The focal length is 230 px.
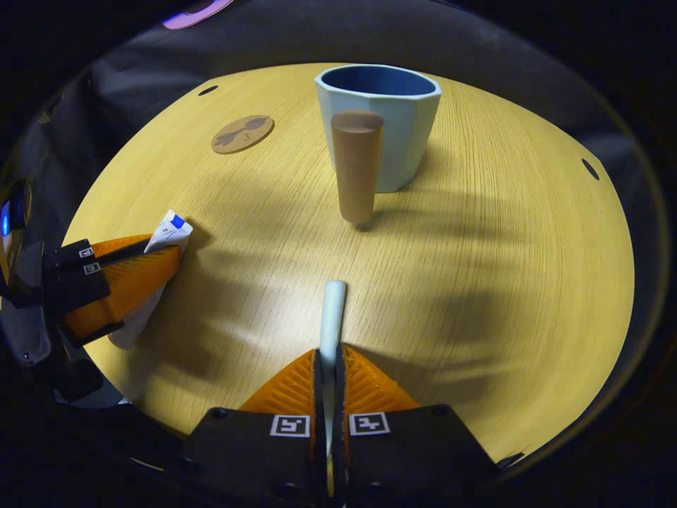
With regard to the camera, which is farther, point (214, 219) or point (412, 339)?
point (214, 219)

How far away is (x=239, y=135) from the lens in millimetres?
221

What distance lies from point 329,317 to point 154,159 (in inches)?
14.68

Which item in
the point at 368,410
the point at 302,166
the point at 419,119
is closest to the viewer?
the point at 368,410

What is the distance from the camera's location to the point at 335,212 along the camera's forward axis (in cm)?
17.4

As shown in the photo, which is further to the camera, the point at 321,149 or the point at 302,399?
the point at 321,149

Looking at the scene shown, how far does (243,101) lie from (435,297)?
40.3 centimetres

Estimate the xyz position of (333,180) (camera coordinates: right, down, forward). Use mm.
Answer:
(-4, -72, 186)

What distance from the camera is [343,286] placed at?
0.148 m

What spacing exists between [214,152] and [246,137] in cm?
4.4

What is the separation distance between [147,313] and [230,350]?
0.318 feet

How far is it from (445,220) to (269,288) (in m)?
0.148

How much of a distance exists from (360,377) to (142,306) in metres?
0.189

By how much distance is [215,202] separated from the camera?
18.9cm

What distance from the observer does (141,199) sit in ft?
0.684

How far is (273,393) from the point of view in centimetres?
8.1

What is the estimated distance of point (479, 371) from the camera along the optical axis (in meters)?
0.121

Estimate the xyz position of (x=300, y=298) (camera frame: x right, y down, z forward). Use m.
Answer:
(-0.026, 0.035, 0.153)

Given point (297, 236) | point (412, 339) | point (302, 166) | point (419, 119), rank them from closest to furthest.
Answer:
point (419, 119)
point (412, 339)
point (297, 236)
point (302, 166)

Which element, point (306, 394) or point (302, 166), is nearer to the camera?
point (306, 394)

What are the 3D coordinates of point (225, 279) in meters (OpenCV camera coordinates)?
(-0.089, 0.023, 0.161)

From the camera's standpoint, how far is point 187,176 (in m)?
0.208

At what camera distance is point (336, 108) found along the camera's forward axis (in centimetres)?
10.8
